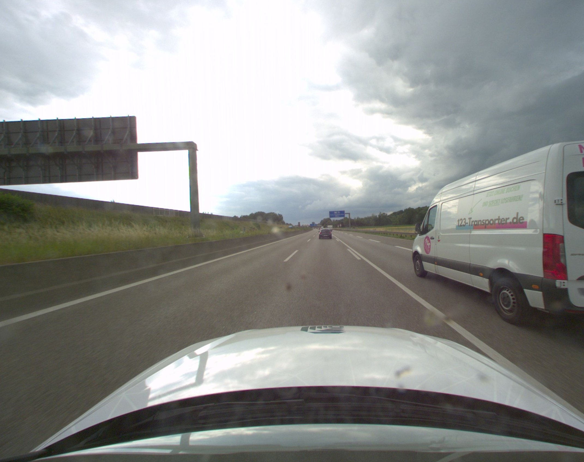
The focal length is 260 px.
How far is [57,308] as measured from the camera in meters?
5.93

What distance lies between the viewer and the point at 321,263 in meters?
11.2

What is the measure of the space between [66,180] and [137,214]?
39672 millimetres

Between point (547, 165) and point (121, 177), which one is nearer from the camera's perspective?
point (547, 165)

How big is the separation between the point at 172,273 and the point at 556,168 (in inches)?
415

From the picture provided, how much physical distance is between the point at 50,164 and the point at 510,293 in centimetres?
2590

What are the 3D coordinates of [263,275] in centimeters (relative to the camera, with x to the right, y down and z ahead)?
(-86, 143, 881)

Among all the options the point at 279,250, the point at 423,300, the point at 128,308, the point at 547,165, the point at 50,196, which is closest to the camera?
the point at 547,165

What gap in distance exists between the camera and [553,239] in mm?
2968

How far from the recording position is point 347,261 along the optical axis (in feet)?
38.0

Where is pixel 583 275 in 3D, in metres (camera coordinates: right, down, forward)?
(3.22, 0.49, 2.60)

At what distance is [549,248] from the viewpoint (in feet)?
9.93

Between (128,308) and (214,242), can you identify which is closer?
(128,308)

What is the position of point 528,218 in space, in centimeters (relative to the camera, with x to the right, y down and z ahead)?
(343, -18, 348)

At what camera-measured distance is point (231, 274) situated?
927 centimetres

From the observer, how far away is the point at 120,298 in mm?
6571

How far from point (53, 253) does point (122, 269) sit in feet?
5.84

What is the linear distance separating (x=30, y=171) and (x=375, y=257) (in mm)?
23482

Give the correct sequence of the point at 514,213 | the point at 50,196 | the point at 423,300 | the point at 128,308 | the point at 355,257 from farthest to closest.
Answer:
the point at 50,196, the point at 355,257, the point at 128,308, the point at 423,300, the point at 514,213

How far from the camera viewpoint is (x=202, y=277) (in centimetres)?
883

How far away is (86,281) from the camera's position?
7.45m

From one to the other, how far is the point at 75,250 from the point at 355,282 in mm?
7704

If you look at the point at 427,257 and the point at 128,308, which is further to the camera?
the point at 427,257
